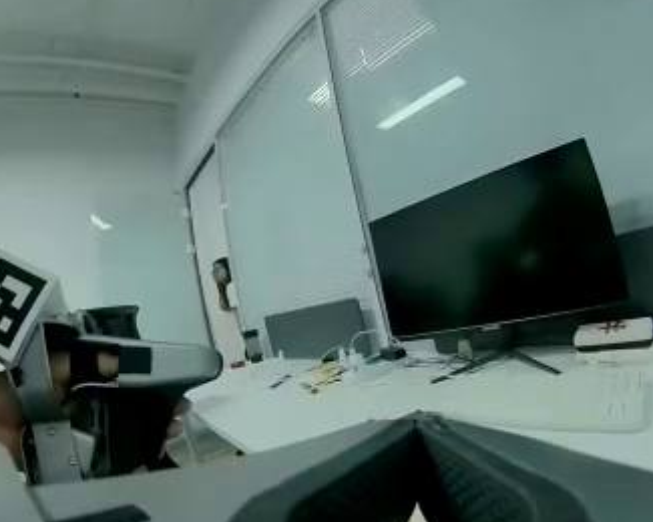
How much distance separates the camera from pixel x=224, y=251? It's 232.2 cm away.
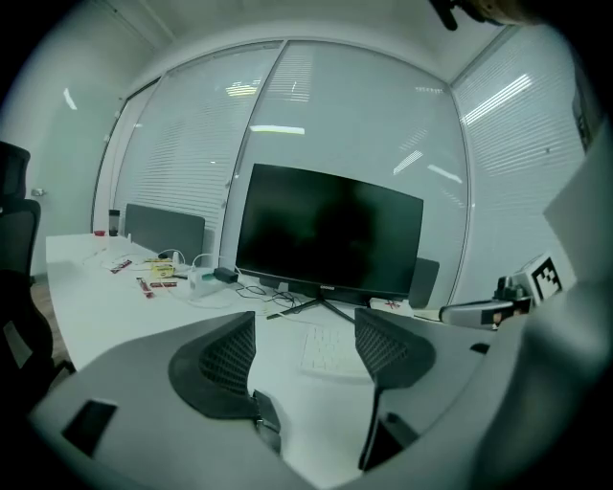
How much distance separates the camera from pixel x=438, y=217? It's 57.2 cm away.
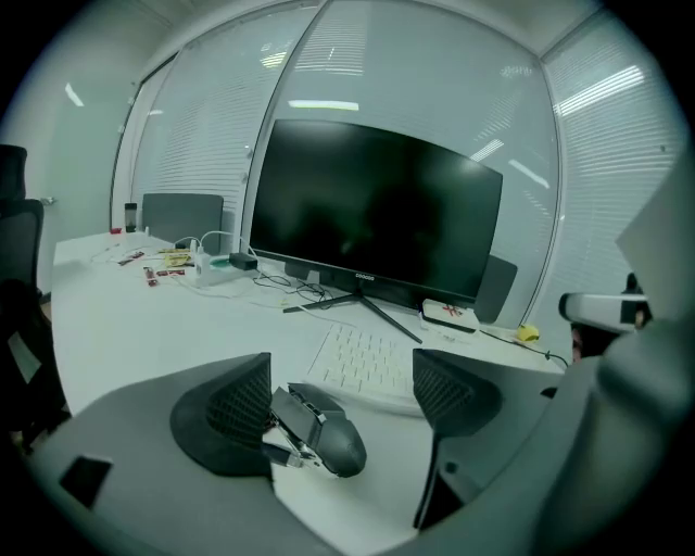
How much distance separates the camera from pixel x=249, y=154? It's 46.4 cm away.
